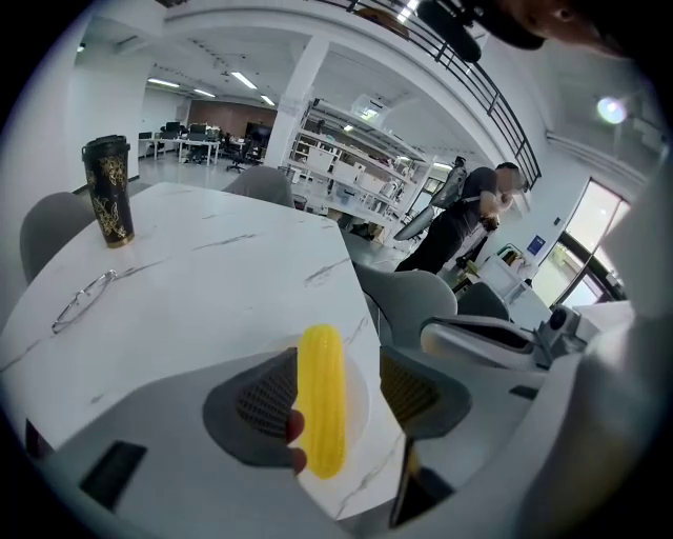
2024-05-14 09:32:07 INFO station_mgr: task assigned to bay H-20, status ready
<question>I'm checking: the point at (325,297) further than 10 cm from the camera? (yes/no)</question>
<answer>yes</answer>
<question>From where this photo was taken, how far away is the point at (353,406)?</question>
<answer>about 15.9 cm</answer>
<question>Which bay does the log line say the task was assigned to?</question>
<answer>Bay H-20</answer>
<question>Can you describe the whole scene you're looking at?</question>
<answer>A white marble-patterned table stands in a bright, open room, with a black and gold tumbler and a pair of glasses on it and grey chairs around it. Behind it are white shelves, desks with office chairs, and a person in dark clothes standing to the right. A railing runs along an upper level, and daylight comes in through windows on the right.</answer>
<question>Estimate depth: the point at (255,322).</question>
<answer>about 19.5 cm</answer>
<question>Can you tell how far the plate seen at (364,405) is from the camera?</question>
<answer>about 16.4 cm</answer>
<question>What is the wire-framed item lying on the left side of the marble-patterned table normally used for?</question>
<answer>Glasses like these are worn to help a person see more clearly.</answer>
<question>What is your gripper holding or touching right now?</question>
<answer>A yellow corn cob</answer>
